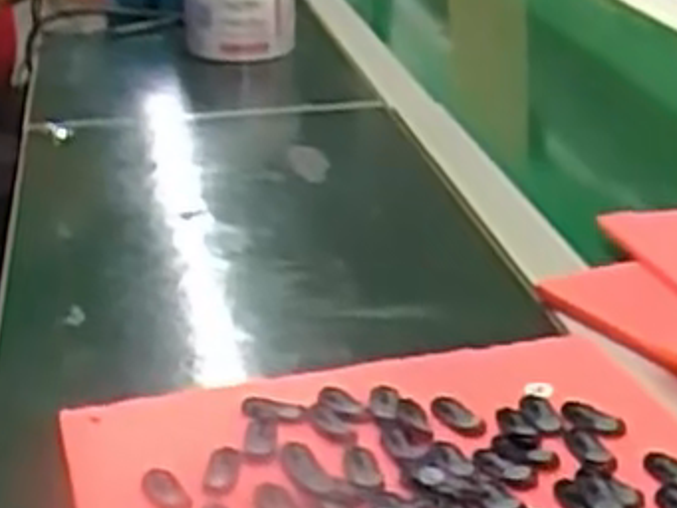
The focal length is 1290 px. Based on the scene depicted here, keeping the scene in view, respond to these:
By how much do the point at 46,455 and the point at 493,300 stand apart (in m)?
0.28

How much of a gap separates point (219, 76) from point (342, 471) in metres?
0.76

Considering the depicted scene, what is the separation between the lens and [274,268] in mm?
789

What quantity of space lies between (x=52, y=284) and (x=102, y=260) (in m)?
0.04

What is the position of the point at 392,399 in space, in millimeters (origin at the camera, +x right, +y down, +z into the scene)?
(25, 67, 599)

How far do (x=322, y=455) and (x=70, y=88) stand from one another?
0.71 metres

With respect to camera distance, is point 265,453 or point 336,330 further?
point 336,330

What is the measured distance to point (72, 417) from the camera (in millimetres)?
590

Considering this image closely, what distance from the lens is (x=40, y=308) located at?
73.1cm

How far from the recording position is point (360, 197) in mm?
867

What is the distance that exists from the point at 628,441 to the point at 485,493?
0.07 meters

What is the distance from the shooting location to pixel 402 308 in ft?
2.40

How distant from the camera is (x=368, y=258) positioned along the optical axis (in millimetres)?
802

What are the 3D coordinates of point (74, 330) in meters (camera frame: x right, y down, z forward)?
(-0.146, 0.042, 0.706)

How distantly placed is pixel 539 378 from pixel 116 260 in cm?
28.3

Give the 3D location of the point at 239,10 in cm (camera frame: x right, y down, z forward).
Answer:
(-9.4, -23.0, 120.6)

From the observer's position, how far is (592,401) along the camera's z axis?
596 millimetres

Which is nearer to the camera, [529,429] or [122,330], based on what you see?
[529,429]

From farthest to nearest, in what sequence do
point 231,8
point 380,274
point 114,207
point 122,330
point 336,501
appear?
point 231,8 → point 114,207 → point 380,274 → point 122,330 → point 336,501

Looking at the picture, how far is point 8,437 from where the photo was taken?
58.8 cm

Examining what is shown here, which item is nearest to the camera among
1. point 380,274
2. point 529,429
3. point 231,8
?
point 529,429

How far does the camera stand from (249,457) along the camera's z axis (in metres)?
0.56

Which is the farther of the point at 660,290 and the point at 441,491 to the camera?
the point at 660,290
